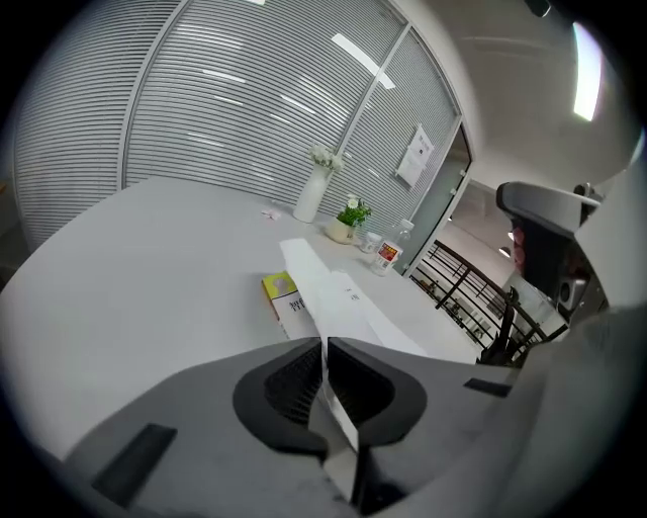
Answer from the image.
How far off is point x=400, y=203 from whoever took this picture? About 1.353 meters
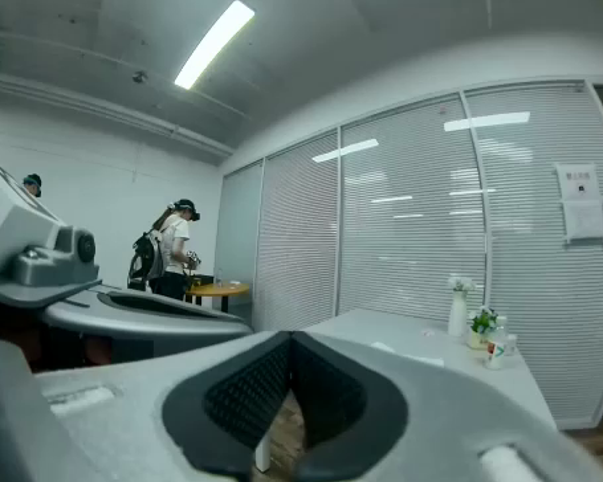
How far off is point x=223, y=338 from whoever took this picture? About 0.097 meters
